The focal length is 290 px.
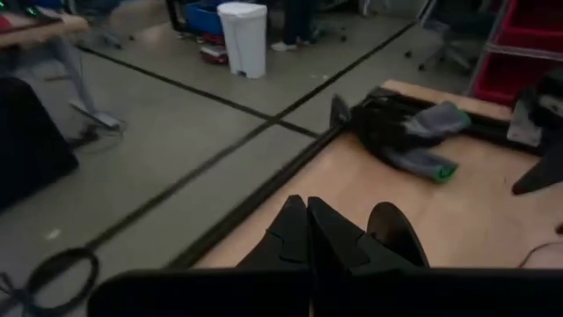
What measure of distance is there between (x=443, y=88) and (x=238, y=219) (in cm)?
258.6

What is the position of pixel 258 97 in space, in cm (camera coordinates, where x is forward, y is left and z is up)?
(245.6, 21.7, 54.8)

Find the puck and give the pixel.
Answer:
[398, 231]

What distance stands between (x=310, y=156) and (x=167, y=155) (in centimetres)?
154.8

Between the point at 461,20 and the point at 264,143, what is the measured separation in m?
2.075

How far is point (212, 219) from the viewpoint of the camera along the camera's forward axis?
1426 millimetres

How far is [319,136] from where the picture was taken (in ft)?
1.898

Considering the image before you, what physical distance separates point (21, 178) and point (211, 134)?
107.6 centimetres

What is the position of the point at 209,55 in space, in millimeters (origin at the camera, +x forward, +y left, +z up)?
(3075, 797, 1137)

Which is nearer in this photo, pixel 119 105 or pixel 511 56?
pixel 511 56

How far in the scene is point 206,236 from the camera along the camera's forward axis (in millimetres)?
395

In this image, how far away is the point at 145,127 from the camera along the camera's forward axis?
2.149m

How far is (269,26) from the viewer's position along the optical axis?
3703mm

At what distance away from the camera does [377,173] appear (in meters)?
0.512

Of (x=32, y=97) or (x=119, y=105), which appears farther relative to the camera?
(x=119, y=105)

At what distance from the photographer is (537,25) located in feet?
4.585

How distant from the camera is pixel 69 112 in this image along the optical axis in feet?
7.763

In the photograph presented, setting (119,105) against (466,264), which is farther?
(119,105)
